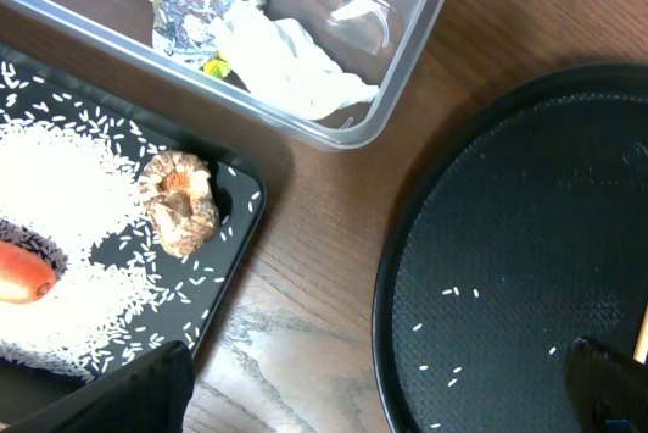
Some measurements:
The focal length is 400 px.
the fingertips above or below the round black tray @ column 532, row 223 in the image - below
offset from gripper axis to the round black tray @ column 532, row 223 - right by 11.0 centimetres and down by 5.6 centimetres
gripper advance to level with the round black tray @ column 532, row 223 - 18.6 centimetres
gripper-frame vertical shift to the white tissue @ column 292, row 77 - up by 4.4 centimetres
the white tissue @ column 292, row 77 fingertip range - 20.0 centimetres
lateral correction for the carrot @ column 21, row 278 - left
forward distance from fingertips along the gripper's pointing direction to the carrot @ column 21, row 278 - 11.8 centimetres
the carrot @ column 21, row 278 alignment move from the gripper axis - left by 20.9 centimetres and down by 5.8 centimetres
